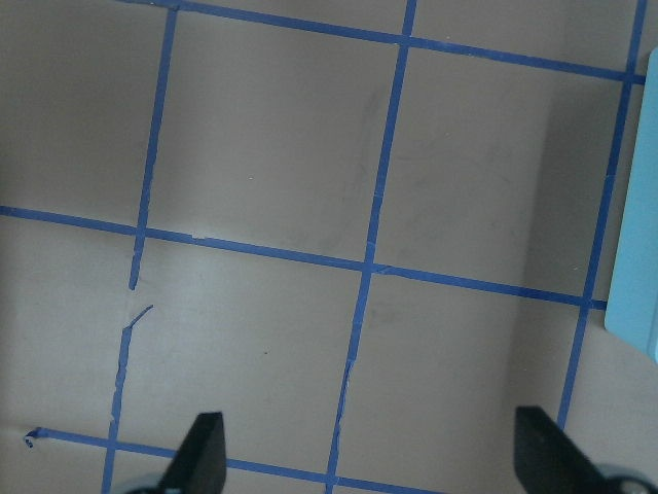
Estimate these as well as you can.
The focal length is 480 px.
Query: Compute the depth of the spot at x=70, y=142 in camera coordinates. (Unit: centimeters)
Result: 51
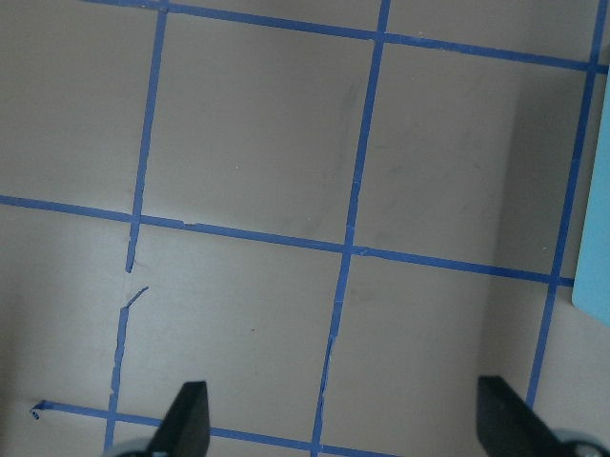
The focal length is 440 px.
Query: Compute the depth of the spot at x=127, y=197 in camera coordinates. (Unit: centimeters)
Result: 51
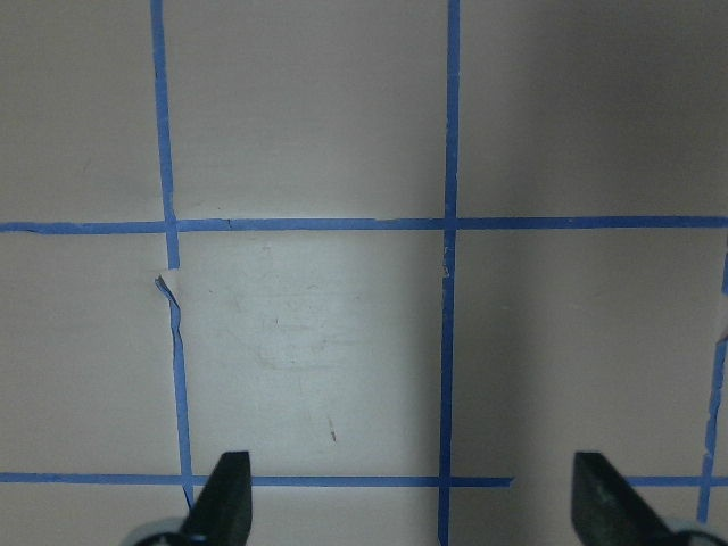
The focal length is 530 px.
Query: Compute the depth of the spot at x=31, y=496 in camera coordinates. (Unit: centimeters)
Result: 50
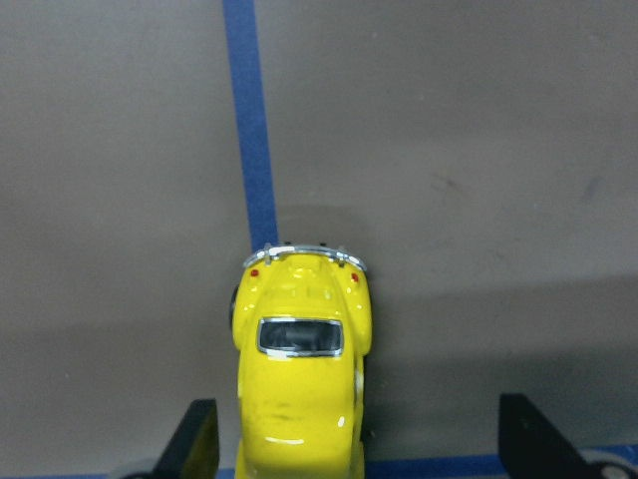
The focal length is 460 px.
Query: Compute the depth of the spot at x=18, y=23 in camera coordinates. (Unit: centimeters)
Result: 15
